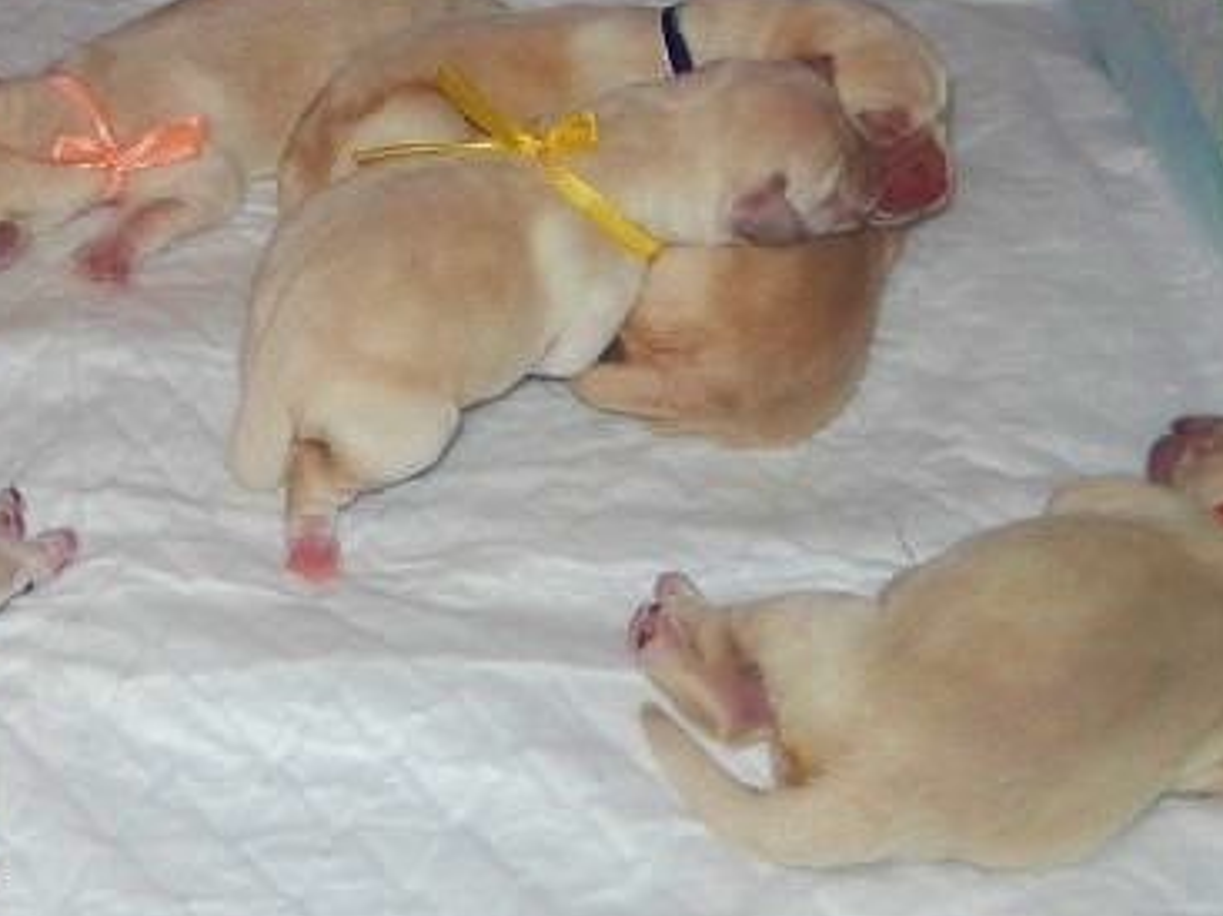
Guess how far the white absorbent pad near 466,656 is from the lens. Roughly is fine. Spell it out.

Seventy-nine centimetres.

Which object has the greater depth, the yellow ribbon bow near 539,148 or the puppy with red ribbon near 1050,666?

The yellow ribbon bow.

